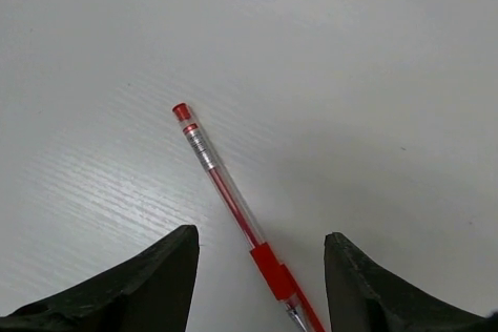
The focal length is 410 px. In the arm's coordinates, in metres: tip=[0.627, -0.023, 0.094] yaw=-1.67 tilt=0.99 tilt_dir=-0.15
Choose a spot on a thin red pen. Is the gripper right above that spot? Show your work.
Thin red pen: at (244, 219)
Going straight down, the gripper lands at: (255, 237)
Error right in the picture ≈ -0.006 m
Error up in the picture ≈ 0.009 m
Picture right, in the arm's axes = (cos(yaw), sin(yaw)) = (cos(-1.67), sin(-1.67)) = (-0.099, -0.995)
Picture up, in the arm's axes = (-sin(yaw), cos(yaw)) = (0.995, -0.099)
Move = error right * picture right + error up * picture up = -0.006 * (-0.099, -0.995) + 0.009 * (0.995, -0.099) = (0.010, 0.005) m
Target = tip + move = (0.627, -0.023) + (0.010, 0.005) = (0.637, -0.018) m
Distance to move = sqrt(0.010^2 + 0.005^2) = 0.011 m
Lined up (within 0.02 m)? 0.011 < 0.02, so yes
